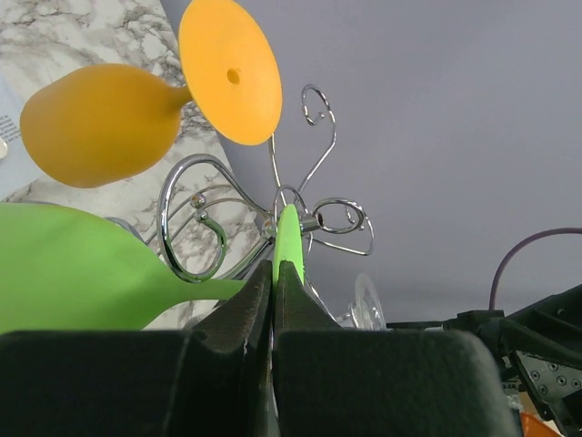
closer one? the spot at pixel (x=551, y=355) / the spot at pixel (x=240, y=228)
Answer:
spot at pixel (x=551, y=355)
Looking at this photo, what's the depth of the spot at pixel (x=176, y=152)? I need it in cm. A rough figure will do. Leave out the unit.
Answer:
61
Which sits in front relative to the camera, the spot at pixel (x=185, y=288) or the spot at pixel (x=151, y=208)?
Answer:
spot at pixel (x=185, y=288)
